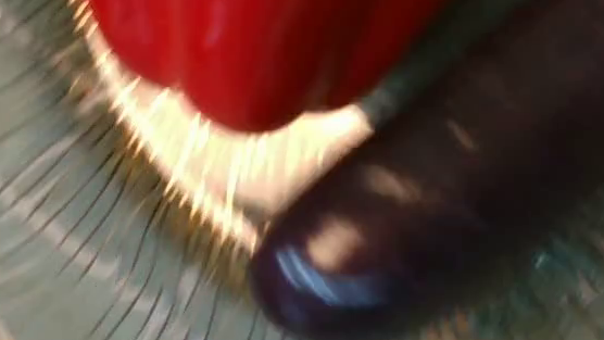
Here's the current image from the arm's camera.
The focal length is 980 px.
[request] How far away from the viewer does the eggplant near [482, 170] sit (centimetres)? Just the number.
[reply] 15.7
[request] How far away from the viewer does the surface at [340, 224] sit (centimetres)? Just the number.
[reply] 16.5
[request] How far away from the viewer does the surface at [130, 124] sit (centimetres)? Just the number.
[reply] 21.8
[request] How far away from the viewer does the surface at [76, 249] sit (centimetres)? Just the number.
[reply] 21.2
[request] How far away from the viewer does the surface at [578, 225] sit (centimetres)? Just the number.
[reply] 18.9
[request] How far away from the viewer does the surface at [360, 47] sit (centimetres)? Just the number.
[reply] 16.8
